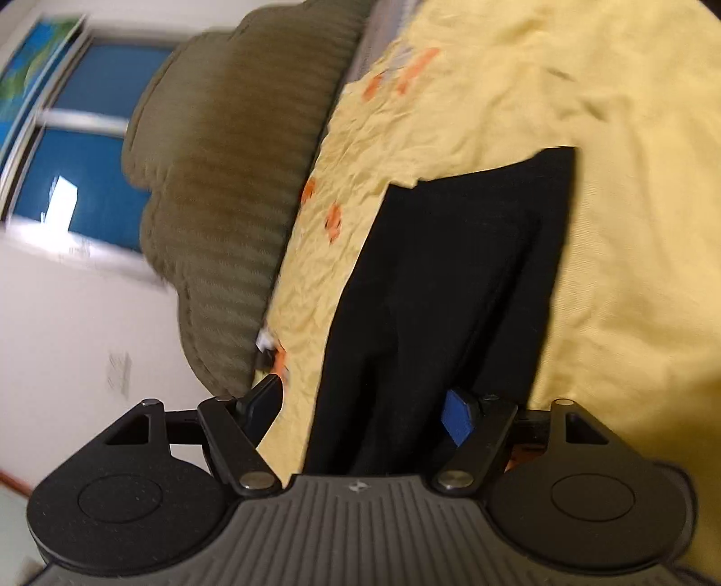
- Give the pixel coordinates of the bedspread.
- (631,226)
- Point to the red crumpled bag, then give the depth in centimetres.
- no red crumpled bag visible
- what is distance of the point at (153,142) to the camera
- 97.7 cm
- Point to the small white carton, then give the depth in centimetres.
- small white carton not found
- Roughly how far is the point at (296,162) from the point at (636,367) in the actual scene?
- 127.8 cm
